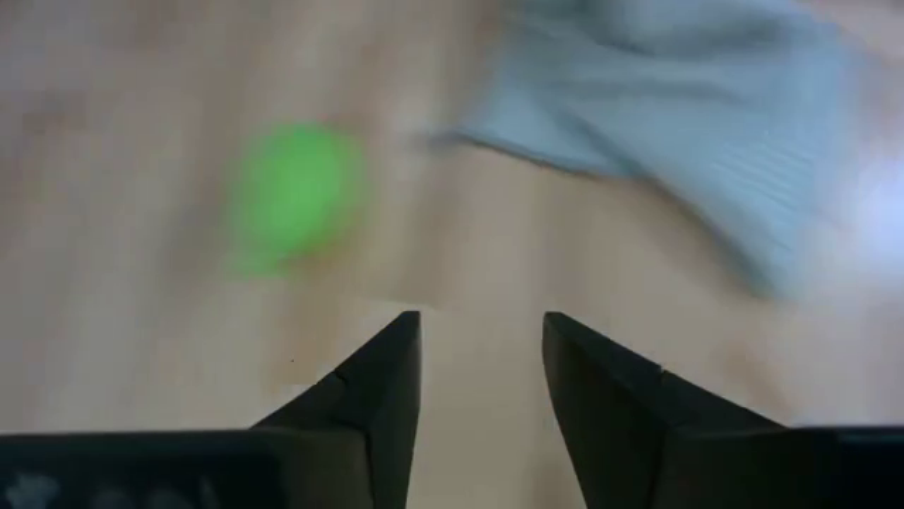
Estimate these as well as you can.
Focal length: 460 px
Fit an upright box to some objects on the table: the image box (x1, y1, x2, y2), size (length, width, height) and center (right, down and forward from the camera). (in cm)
1. green ball: [234, 124, 360, 273]; [8.4, 4.7, 3.9]; [-7.6, -3.2, 22.5] cm

